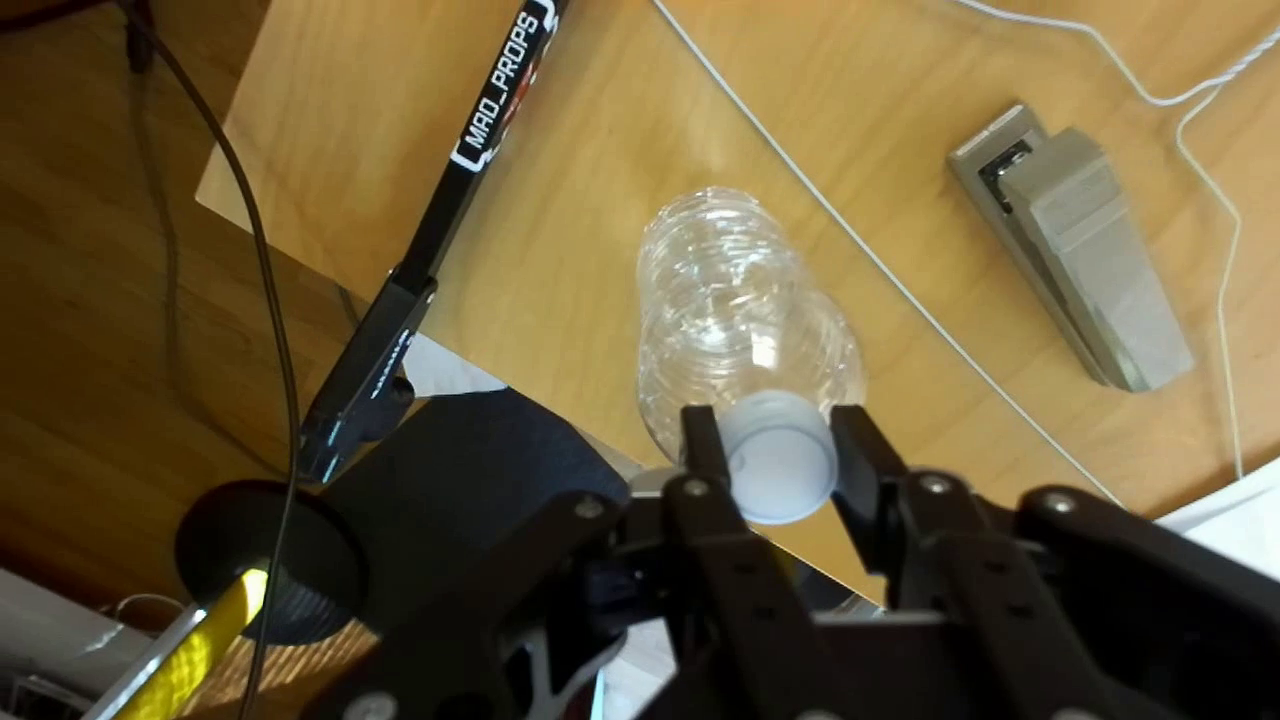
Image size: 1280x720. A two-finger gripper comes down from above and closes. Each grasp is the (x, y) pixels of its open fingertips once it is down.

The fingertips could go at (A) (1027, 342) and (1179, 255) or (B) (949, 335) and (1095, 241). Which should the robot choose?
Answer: A

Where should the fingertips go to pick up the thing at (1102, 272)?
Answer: [[981, 277], [1177, 237]]

